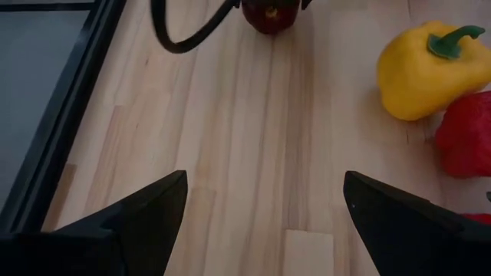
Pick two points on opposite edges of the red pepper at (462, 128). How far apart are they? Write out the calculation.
Actual span ~ 6.3 cm
Edge pixels: (462, 97), (462, 177)
Span in the image = 177 - 97 = 80 px
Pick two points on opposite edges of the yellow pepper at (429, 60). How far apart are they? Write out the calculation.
Actual span ~ 6.7 cm
Edge pixels: (417, 27), (447, 104)
Span in the image = sqrt((447 - 417)**2 + (104 - 27)**2) = 83 px
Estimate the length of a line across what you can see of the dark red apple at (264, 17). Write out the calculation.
Actual span ~ 5.6 cm
Edge pixels: (245, 17), (295, 17)
Span in the image = 295 - 245 = 50 px
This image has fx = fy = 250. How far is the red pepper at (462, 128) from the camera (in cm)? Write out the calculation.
Depth = focal length * actual span / span in the image = 250 * 6.3 / 80 = 19.7 cm
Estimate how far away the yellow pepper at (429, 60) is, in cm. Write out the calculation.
Depth = focal length * actual span / span in the image = 250 * 6.7 / 83 = 20.2 cm
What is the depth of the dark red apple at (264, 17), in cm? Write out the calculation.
Depth = focal length * actual span / span in the image = 250 * 5.6 / 50 = 28.0 cm
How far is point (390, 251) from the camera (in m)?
0.080
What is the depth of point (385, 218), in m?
0.081
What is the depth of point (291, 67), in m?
0.290
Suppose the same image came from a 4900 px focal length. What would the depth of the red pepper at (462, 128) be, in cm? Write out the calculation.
Depth = focal length * actual span / span in the image = 4900 * 6.3 / 80 = 385.9 cm
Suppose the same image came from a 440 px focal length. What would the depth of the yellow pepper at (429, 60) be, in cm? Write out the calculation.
Depth = focal length * actual span / span in the image = 440 * 6.7 / 83 = 35.5 cm
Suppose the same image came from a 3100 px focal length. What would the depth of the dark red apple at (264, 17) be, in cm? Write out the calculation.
Depth = focal length * actual span / span in the image = 3100 * 5.6 / 50 = 347.2 cm
